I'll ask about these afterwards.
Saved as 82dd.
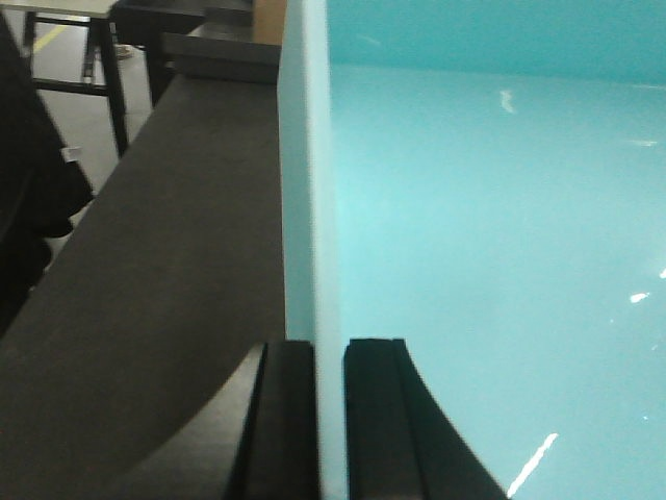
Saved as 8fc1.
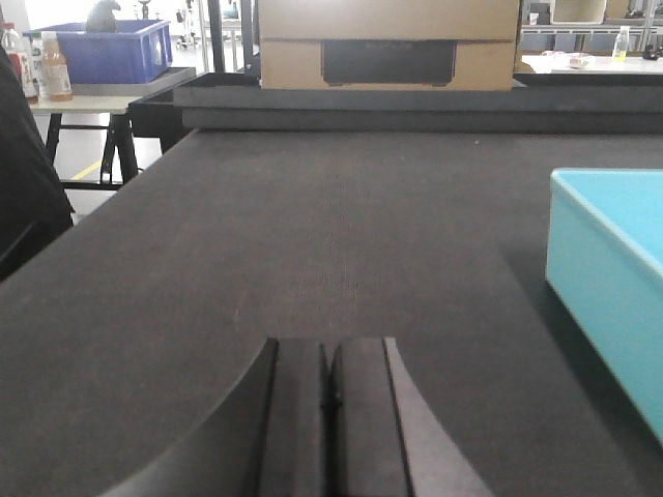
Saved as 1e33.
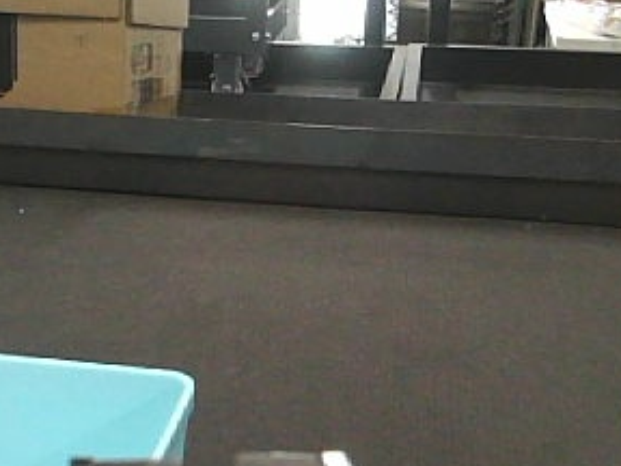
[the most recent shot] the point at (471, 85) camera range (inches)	72.1
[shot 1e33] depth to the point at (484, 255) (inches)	34.8
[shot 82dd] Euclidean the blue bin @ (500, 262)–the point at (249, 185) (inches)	23.7
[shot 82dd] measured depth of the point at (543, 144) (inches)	9.0
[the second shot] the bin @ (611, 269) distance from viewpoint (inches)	13.5
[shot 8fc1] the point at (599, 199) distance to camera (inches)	17.7
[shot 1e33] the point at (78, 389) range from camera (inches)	18.5
